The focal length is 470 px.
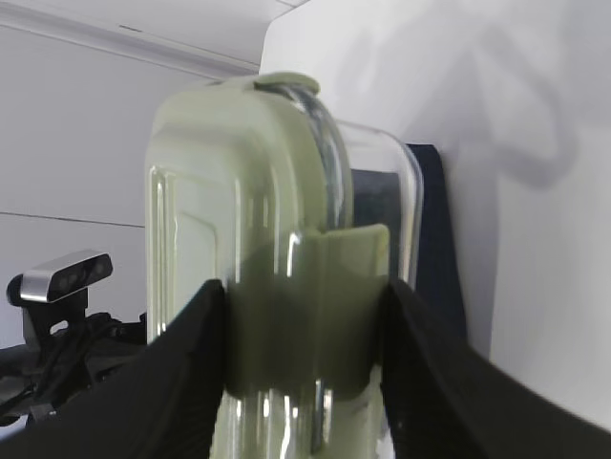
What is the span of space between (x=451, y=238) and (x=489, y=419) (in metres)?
0.339

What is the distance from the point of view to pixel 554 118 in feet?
1.065

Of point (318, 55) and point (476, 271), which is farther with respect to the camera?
point (318, 55)

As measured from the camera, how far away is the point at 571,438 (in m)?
0.058

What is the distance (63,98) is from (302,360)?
3.341ft

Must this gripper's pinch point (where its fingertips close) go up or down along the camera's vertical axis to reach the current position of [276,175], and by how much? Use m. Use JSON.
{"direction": "up", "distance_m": 0.033}

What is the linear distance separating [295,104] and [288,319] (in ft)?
0.158

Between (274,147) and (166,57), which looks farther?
(166,57)

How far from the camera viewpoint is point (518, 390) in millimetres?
73

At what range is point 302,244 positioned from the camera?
96mm

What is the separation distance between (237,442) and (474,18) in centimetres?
40.1

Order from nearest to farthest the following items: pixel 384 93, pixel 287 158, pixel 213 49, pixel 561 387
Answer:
pixel 287 158, pixel 561 387, pixel 384 93, pixel 213 49

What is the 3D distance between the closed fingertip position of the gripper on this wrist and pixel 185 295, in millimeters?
38

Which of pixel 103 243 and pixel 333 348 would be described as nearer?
pixel 333 348

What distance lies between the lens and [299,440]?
10.2 centimetres

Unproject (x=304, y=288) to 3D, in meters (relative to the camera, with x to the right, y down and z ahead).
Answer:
(-0.001, 0.016, 0.097)

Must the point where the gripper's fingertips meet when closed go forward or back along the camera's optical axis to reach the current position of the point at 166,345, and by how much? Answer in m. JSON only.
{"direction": "back", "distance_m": 0.036}

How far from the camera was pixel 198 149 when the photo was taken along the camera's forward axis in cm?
11.9

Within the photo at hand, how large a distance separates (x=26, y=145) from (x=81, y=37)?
0.796ft

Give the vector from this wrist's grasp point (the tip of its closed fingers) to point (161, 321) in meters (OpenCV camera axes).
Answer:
(-0.047, 0.011, 0.034)

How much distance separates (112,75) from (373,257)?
1013 mm

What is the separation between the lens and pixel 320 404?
10.1 centimetres

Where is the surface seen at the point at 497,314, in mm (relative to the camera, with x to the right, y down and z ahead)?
(139, 75, 345)

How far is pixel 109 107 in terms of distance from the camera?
3.230 feet

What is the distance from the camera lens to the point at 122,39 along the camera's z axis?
976 millimetres

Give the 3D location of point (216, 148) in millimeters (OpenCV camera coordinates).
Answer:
(-22, -15, 111)

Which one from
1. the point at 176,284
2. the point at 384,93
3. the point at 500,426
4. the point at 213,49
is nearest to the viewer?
the point at 500,426
